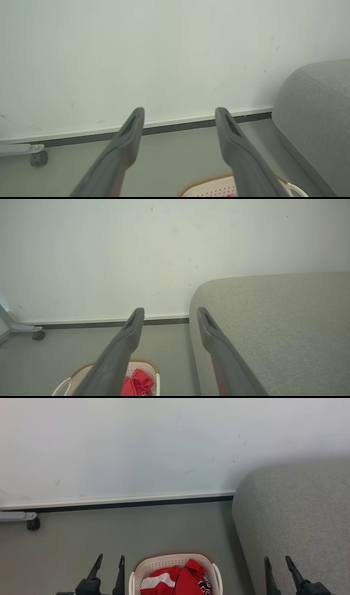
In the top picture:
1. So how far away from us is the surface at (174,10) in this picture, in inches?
Approx. 21.7in
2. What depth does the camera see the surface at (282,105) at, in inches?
Approx. 23.5in
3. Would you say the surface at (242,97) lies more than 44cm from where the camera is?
Yes
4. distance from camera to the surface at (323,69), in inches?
Approx. 20.1in
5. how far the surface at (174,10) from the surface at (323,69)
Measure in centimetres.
Approx. 48.1cm
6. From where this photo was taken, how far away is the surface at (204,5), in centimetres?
Approx. 55.6cm
